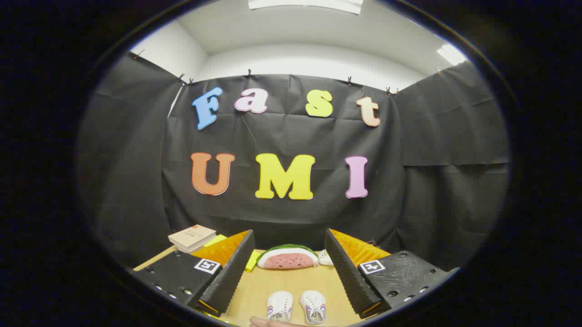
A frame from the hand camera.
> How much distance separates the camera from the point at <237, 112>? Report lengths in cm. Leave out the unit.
88.6
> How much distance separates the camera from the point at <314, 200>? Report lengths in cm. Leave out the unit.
84.5
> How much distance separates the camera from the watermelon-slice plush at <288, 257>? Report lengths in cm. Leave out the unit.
53.4
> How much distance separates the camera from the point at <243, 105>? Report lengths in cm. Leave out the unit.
89.0
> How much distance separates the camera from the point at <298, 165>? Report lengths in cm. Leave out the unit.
87.0
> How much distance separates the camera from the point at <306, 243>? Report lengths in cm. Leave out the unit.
80.8
